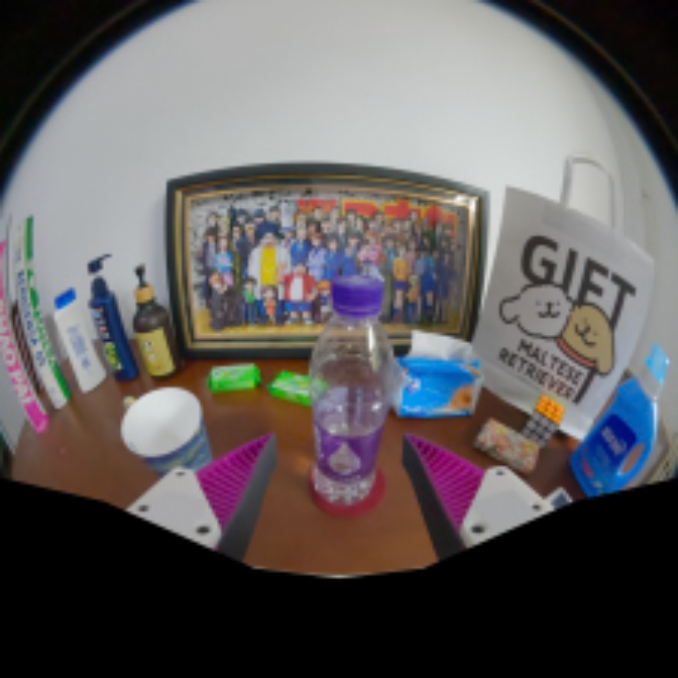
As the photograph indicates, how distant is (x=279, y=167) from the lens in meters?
0.354

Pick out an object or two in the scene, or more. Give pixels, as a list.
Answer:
- wooden desk (92,425)
- clear water bottle (349,398)

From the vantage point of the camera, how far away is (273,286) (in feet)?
1.448

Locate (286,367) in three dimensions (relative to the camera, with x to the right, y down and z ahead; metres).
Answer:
(-0.097, 0.054, 0.463)

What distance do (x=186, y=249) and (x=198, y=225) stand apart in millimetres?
48

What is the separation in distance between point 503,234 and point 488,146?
309mm

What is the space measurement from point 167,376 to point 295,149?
0.482 meters

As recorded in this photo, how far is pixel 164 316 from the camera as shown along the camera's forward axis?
0.373 meters

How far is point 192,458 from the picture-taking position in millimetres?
198

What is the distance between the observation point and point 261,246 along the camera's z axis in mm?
418

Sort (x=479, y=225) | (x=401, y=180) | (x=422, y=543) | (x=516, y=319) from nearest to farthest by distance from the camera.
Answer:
(x=422, y=543) < (x=516, y=319) < (x=401, y=180) < (x=479, y=225)

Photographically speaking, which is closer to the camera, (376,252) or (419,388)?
(419,388)

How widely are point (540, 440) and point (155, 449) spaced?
1.690 feet

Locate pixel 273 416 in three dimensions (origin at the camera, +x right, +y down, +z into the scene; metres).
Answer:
(-0.096, 0.114, 0.363)

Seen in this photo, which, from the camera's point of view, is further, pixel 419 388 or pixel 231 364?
pixel 231 364

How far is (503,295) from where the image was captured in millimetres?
362

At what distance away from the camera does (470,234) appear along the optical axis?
1.482ft

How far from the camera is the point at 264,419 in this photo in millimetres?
355
